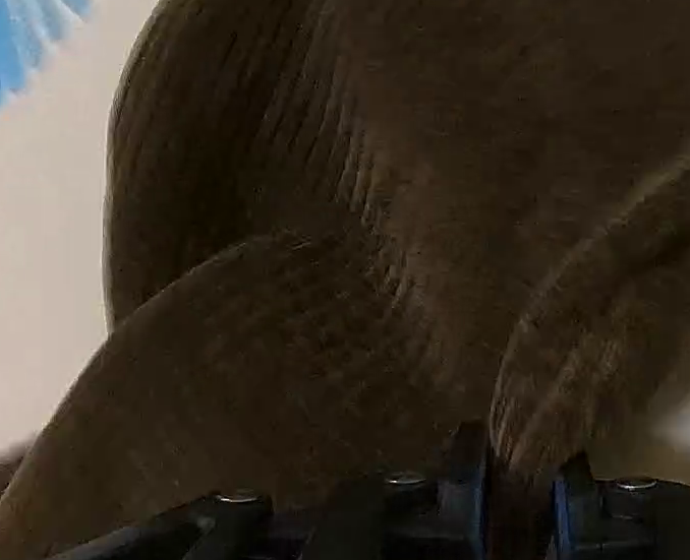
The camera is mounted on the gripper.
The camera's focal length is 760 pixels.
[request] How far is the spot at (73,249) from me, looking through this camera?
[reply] 28.0 centimeters
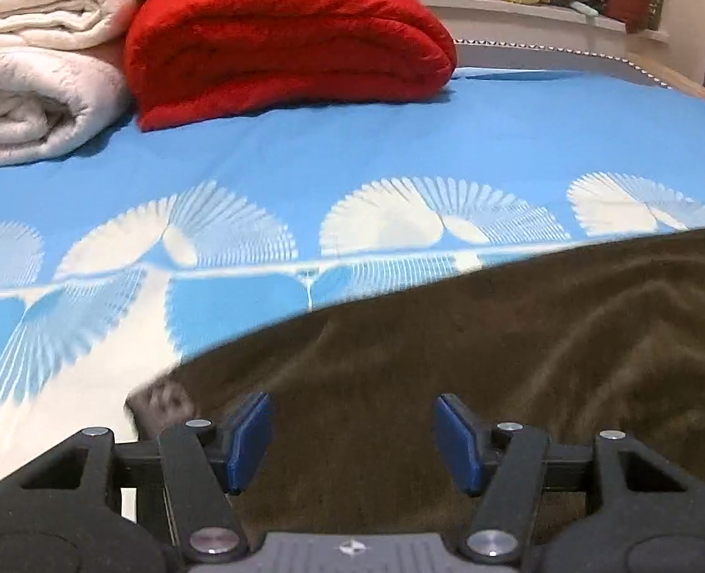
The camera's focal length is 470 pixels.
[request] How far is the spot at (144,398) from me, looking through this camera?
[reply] 29.7 centimeters
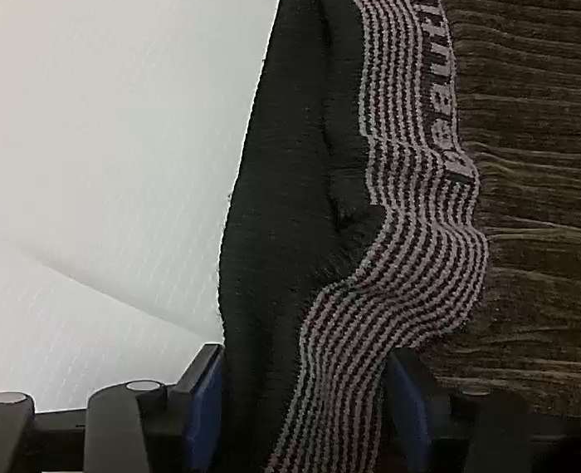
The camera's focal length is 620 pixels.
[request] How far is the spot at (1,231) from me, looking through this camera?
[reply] 19.1 centimeters
